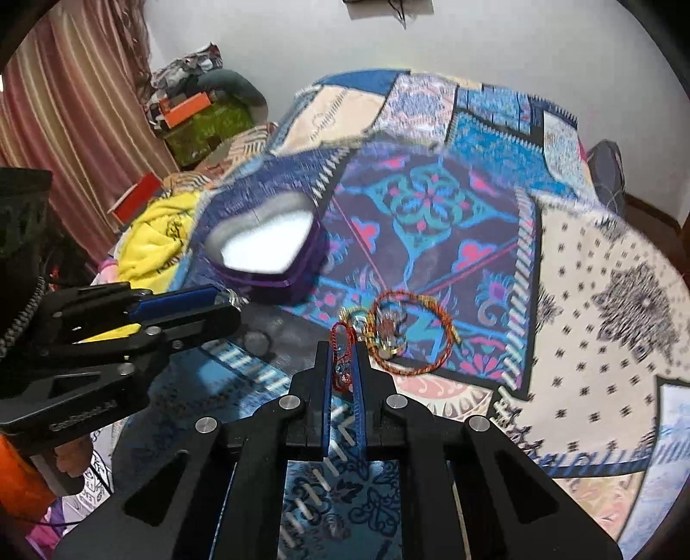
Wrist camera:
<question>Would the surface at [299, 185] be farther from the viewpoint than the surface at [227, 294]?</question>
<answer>yes</answer>
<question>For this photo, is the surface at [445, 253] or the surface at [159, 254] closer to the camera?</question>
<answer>the surface at [445, 253]</answer>
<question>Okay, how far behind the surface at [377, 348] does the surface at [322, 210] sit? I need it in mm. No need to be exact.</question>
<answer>about 85 mm</answer>
